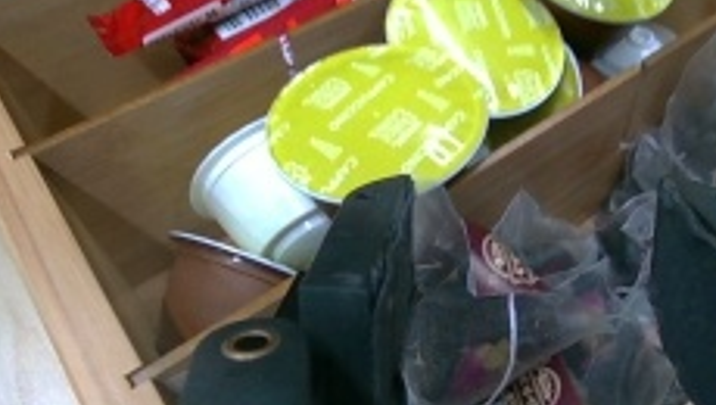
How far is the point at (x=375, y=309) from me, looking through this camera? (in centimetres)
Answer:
Roughly 7.5cm.
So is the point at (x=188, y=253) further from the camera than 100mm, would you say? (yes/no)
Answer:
Yes.
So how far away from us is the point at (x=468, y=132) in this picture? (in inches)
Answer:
Roughly 6.1in.
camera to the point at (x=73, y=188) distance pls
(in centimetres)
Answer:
Roughly 18.5cm.
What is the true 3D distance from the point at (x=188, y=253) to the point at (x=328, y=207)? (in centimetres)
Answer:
Roughly 3.6cm.
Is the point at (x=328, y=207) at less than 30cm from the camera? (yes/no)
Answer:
Yes.
